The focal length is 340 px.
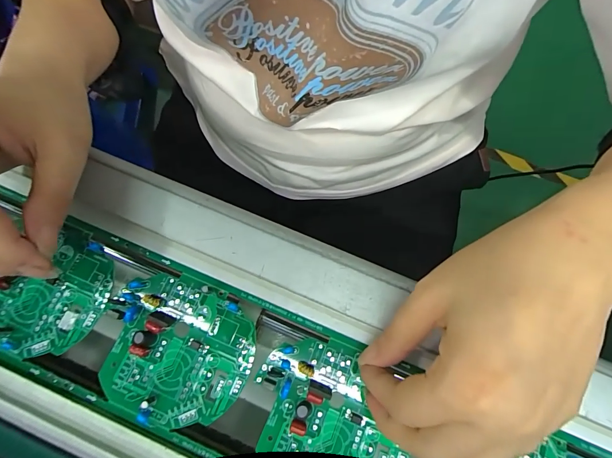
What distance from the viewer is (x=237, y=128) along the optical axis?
0.303 m

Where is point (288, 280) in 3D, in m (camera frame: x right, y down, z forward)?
(-0.011, 0.032, 0.211)

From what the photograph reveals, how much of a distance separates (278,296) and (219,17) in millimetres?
177

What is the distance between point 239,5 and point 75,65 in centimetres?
11.8

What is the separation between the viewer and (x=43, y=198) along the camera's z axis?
0.568 feet

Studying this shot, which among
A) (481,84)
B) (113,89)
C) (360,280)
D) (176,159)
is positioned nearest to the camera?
(360,280)

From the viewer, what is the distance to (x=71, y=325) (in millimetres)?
208

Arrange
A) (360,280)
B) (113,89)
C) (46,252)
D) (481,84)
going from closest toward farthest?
1. (46,252)
2. (360,280)
3. (481,84)
4. (113,89)

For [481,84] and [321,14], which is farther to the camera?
[481,84]

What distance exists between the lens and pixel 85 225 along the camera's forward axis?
22.2cm

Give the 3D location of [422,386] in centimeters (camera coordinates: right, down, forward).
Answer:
(5.0, 6.8, 14.6)

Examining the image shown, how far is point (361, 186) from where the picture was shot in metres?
0.353

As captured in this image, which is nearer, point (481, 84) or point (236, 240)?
point (236, 240)

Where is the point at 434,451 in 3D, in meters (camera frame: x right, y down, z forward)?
(0.058, 0.100, 0.150)

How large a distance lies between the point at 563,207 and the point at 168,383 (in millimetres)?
229

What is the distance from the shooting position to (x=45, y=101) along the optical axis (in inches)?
7.24

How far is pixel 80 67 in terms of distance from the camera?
0.225m

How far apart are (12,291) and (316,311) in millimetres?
193

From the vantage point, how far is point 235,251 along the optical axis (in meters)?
0.215

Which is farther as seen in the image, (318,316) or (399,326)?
(318,316)

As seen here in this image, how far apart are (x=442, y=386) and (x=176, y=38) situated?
0.312m

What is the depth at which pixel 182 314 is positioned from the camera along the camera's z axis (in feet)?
0.702

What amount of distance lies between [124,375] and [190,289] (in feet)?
0.204
